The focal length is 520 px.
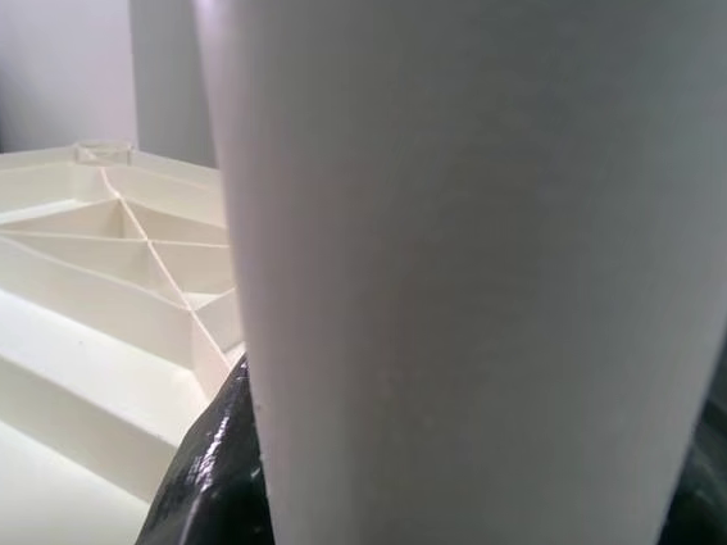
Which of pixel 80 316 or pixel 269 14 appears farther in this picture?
pixel 80 316

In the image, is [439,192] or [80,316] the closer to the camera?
[439,192]

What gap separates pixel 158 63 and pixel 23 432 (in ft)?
2.90

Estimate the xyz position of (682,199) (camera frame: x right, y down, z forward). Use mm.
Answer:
(28, -6, 44)

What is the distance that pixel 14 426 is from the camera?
0.21m

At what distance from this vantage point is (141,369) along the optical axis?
0.820ft

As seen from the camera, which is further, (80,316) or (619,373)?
(80,316)

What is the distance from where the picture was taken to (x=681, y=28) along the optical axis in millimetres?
38

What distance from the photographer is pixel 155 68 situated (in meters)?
0.94

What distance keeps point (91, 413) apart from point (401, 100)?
0.713 feet

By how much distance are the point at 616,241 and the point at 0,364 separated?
0.870 ft

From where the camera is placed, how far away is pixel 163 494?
0.06 metres

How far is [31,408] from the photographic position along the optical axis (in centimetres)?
21.5

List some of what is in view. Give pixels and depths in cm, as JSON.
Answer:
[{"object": "leg", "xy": [475, 280], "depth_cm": 4.4}]

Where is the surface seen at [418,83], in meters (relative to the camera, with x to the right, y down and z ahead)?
(0.004, -0.015, 0.040)

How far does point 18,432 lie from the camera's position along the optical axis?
207 mm

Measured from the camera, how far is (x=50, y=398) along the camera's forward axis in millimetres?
218
